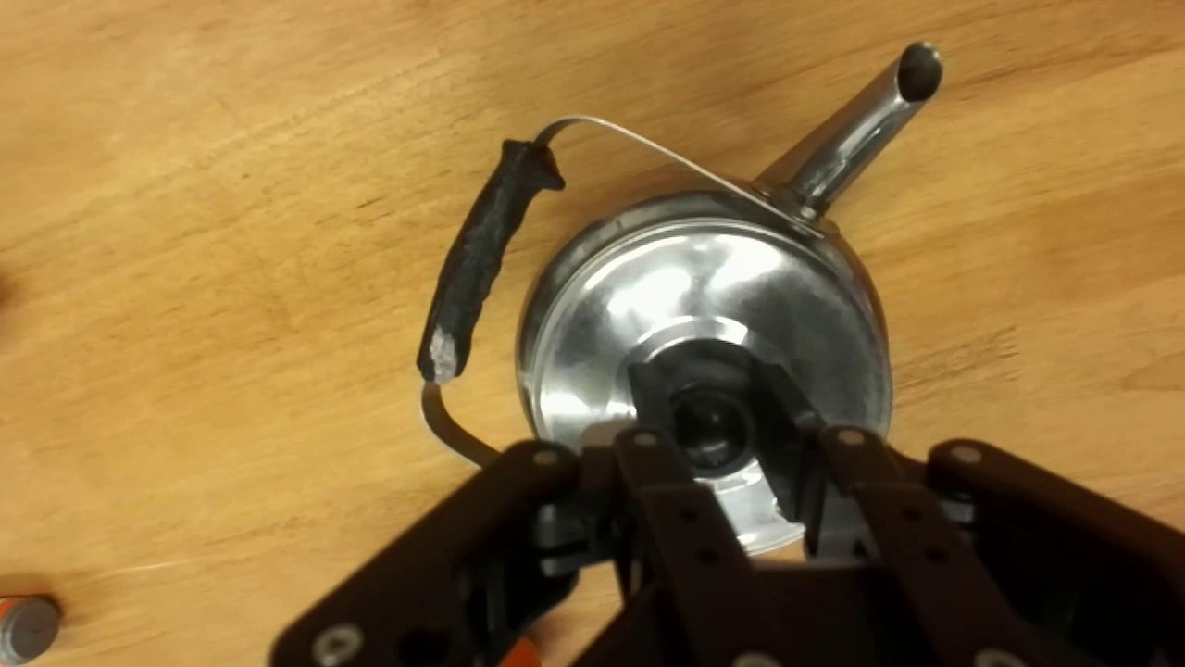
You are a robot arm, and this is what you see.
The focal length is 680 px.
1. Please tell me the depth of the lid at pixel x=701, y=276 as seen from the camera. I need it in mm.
173 millimetres
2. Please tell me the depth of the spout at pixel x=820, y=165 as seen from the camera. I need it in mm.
174 millimetres
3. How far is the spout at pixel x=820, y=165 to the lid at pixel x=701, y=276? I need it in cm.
4 centimetres
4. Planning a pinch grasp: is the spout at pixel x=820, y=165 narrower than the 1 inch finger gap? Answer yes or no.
yes
